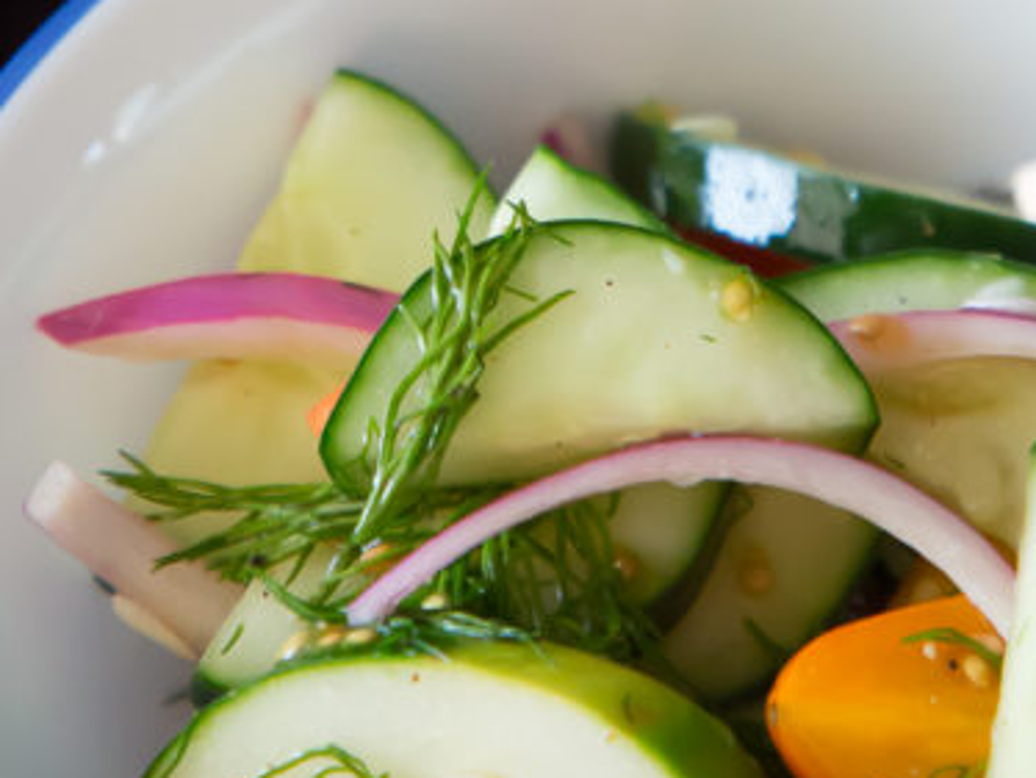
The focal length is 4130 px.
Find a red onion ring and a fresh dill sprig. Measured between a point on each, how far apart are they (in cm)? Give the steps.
Red onion ring: pixel (732, 472), depth ≈ 28.7 cm
Fresh dill sprig: pixel (389, 463), depth ≈ 28.7 cm
Offset in the image plane ≈ 2.4 cm
Depth offset = 28.7 - 28.7 = 0.0 cm
Distance = √(offset in the image plane² + depth offset²) = √(2.4² + 0.0²) = 2.4 cm
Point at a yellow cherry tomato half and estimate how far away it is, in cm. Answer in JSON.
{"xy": [893, 718], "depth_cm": 28.3}
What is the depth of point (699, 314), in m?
0.289
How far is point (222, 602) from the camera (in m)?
0.302
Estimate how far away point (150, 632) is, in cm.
30.0
